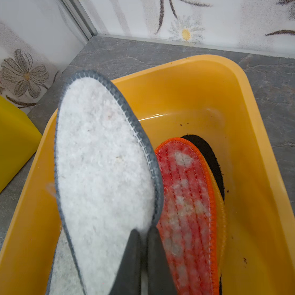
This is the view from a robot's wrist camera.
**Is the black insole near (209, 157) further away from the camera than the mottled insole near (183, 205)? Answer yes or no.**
Yes.

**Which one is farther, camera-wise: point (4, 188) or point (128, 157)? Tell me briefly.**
For point (4, 188) versus point (128, 157), the deeper object is point (4, 188).

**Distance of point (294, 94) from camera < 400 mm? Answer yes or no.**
Yes.

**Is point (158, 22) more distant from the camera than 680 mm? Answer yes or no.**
No.

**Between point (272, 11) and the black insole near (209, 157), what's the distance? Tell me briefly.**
Measured in 3D, the distance from point (272, 11) to the black insole near (209, 157) is 202 mm.

